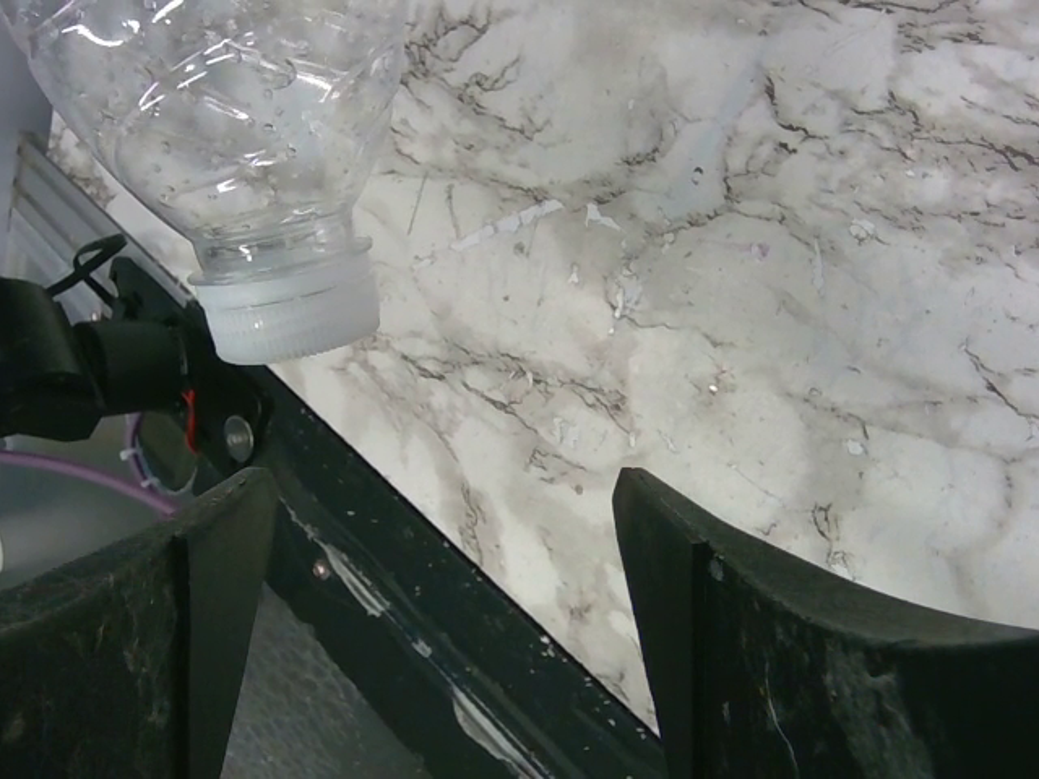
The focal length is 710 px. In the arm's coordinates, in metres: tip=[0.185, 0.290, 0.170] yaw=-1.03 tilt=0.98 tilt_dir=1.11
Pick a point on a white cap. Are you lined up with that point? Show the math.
White cap: pixel (288, 317)
Where the gripper would land if lowered straight down: (706, 408)
Gap right in the image ≈ -0.001 m
Gap up in the image ≈ 0.035 m
Image right, in the arm's axes = (cos(yaw), sin(yaw)) = (cos(-1.03), sin(-1.03)) = (0.515, -0.857)
Image up, in the arm's axes = (-sin(yaw), cos(yaw)) = (0.857, 0.515)
Move = gap right × image right + gap up × image up = -0.001 × (0.515, -0.857) + 0.035 × (0.857, 0.515) = (0.029, 0.019) m
New position = tip + move = (0.185, 0.290) + (0.029, 0.019) = (0.214, 0.309) m
Distance to move = √(0.029² + 0.019²) = 0.035 m
Lined up (within 0.02 m)? 0.035 ≥ 0.02, so no
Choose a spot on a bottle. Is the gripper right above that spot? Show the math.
Bottle: pixel (221, 96)
Where the gripper would land if lowered straight down: (706, 408)
Gap right in the image ≈ 0.003 m
Gap up in the image ≈ 0.066 m
Image right, in the arm's axes = (cos(yaw), sin(yaw)) = (cos(-1.03), sin(-1.03)) = (0.515, -0.857)
Image up, in the arm's axes = (-sin(yaw), cos(yaw)) = (0.857, 0.515)
Move = gap right × image right + gap up × image up = 0.003 × (0.515, -0.857) + 0.066 × (0.857, 0.515) = (0.058, 0.031) m
New position = tip + move = (0.185, 0.290) + (0.058, 0.031) = (0.243, 0.321) m
Distance to move = √(0.058² + 0.031²) = 0.066 m
Lined up (within 0.02 m)? 0.066 ≥ 0.02, so no
